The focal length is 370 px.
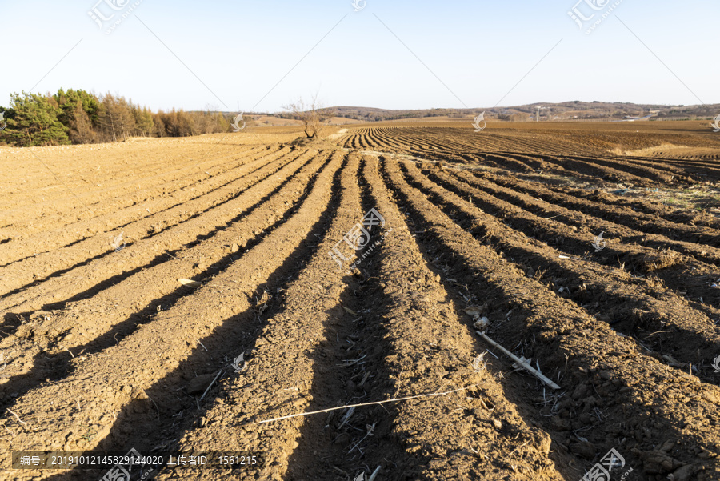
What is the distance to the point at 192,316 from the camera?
164 inches

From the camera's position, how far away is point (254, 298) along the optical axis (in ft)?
16.2

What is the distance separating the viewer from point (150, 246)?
6.42 meters

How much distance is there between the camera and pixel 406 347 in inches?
138

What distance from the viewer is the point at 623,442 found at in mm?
2547

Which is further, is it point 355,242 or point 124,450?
point 355,242

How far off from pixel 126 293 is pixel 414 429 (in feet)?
13.2

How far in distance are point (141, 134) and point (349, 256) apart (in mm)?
60930

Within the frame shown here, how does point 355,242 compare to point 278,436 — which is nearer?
point 278,436

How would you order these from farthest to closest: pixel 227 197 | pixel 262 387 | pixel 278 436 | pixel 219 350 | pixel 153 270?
pixel 227 197, pixel 153 270, pixel 219 350, pixel 262 387, pixel 278 436

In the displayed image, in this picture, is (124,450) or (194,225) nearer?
(124,450)

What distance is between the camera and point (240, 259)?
5.98m

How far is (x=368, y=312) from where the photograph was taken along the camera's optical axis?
4.60 metres

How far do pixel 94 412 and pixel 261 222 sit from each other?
5.71m

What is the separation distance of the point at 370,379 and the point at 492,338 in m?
1.51

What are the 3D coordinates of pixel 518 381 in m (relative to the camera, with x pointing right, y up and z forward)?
(1.42, -1.27, 3.35)

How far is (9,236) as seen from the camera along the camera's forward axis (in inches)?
285

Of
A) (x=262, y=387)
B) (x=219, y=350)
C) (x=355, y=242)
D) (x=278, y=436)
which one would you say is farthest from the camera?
(x=355, y=242)

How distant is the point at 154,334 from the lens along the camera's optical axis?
3.78 meters

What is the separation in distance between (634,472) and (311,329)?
2.84 m

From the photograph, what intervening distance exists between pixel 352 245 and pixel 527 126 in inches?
2248

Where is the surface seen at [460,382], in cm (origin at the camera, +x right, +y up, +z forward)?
(83, -117, 306)

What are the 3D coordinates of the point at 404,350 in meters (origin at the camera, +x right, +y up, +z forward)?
(0.41, -1.03, 3.46)
